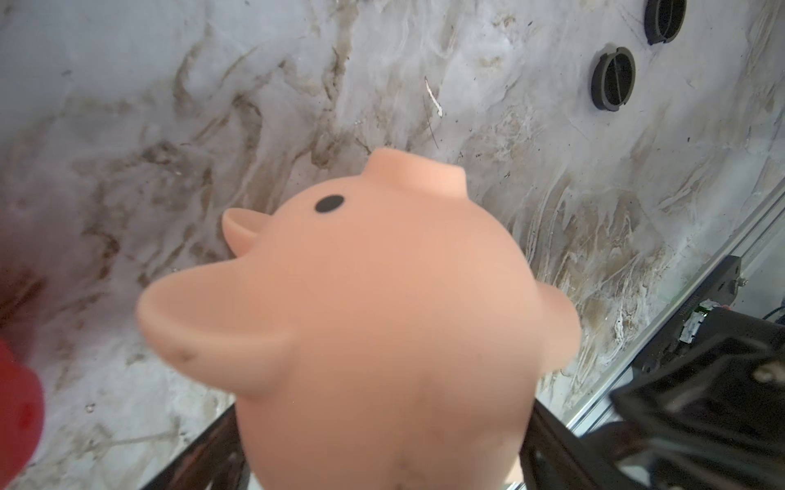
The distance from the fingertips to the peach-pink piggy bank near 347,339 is 52 millimetres.
